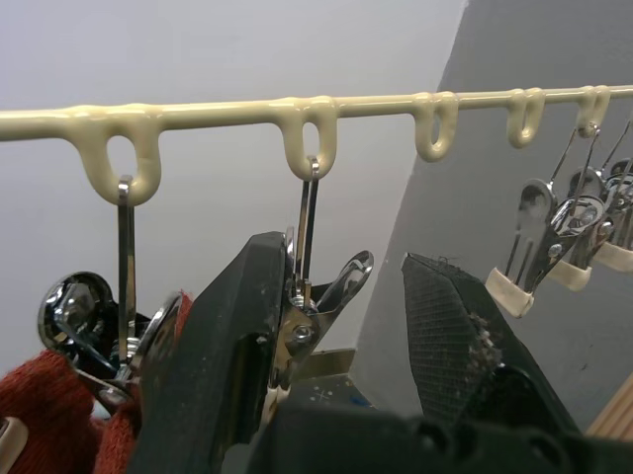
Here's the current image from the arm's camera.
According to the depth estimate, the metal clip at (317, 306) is 9.6cm from the camera.
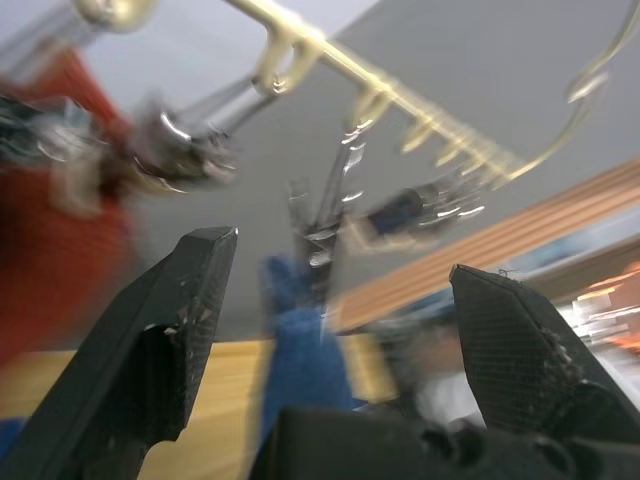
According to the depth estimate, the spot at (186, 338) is 6.5cm from the camera.
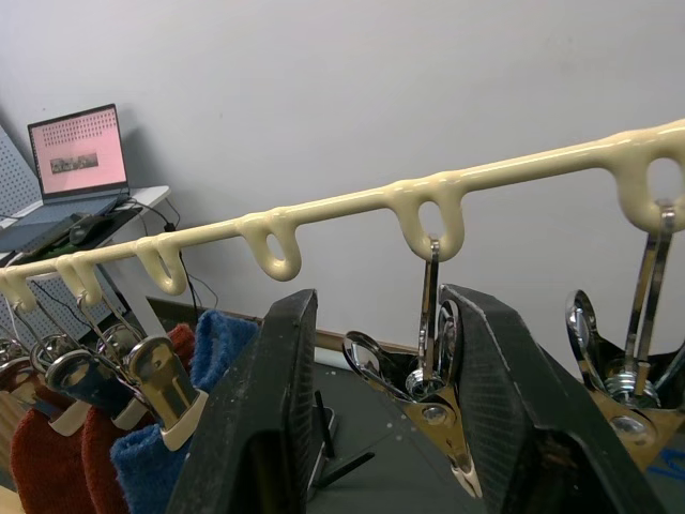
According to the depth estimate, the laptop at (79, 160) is 108.1cm from the camera.
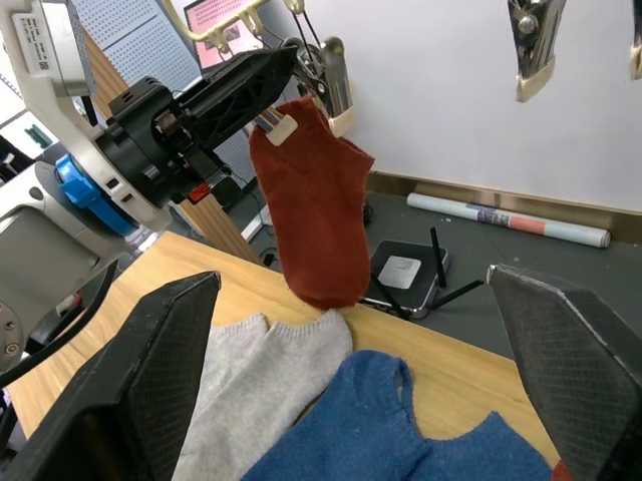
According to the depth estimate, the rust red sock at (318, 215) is 32.1cm from the camera.
